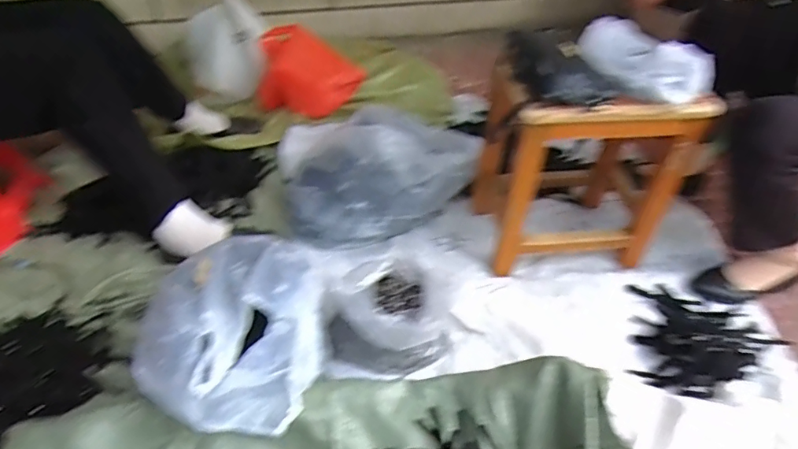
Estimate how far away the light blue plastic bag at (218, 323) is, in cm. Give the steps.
Edges: (240, 235), (240, 433)
Real span ≈ 31.7 cm
Span in the image = 433 − 235 = 198 px
Focal length ≈ 490 px
Depth = focal length × real span ÷ span in the image = 490 × 31.7 ÷ 198 = 78.4 cm
